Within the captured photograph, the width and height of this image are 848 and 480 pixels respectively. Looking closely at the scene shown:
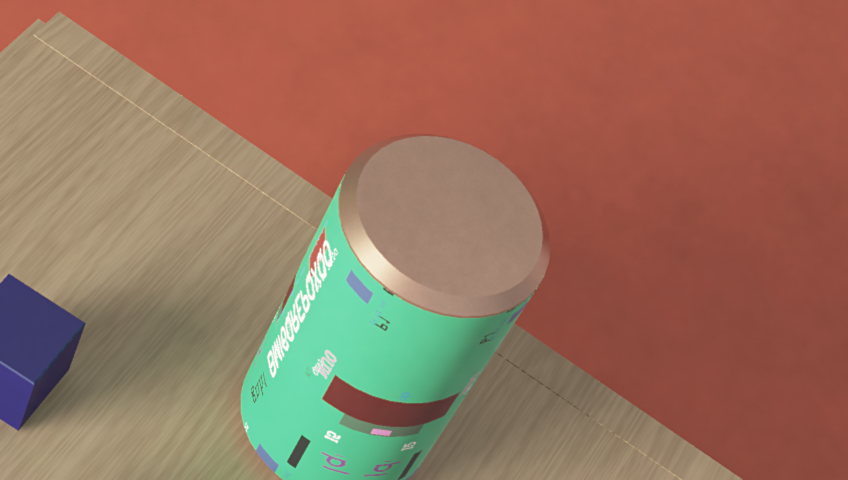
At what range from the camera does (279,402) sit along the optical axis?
63.9 cm

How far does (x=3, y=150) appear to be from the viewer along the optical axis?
27.76 inches

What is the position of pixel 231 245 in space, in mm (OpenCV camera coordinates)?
(-68, 2, 714)

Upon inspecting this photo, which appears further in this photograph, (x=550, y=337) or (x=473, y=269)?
(x=550, y=337)

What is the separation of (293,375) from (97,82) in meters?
0.168

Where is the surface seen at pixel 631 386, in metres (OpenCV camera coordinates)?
(0.110, 0.078, 1.070)

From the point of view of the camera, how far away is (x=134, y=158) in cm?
72.2

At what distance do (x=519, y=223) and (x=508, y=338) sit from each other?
0.137 metres

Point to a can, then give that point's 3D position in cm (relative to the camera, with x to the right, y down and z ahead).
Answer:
(393, 311), at (-0.9, 2.1, 57.9)

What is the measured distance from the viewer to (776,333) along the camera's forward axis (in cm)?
112.6

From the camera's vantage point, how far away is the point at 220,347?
2.254 ft

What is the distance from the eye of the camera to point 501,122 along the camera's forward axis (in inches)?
45.29

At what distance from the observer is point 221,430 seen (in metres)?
0.668

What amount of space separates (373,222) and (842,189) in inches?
26.94

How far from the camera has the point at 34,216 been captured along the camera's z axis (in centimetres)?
69.3

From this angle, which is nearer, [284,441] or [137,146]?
[284,441]

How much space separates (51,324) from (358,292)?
0.368 ft
